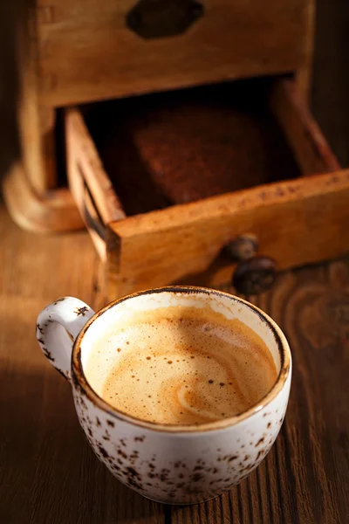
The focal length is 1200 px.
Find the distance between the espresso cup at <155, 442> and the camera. 41.6 cm.
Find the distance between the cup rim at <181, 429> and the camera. 41.4 cm.
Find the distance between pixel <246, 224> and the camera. 55.3 cm.
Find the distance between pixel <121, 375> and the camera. 46.6 cm.
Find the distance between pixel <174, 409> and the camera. 45.3 cm.
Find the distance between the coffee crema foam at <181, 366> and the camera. 47.2 cm.
